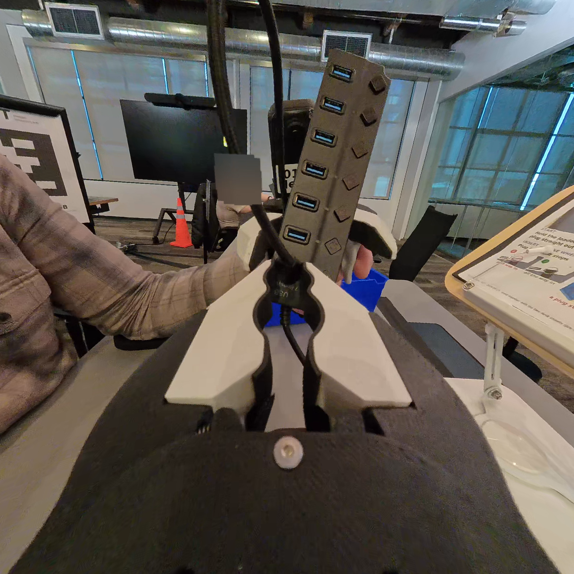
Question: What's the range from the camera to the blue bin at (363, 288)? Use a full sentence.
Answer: The camera is separated from the blue bin at (363, 288) by 51.6 centimetres.

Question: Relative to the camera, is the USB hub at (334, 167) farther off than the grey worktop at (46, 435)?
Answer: no

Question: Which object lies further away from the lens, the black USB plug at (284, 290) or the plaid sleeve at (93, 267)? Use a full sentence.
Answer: Comparing the plaid sleeve at (93, 267) and the black USB plug at (284, 290), the more distant object is the plaid sleeve.

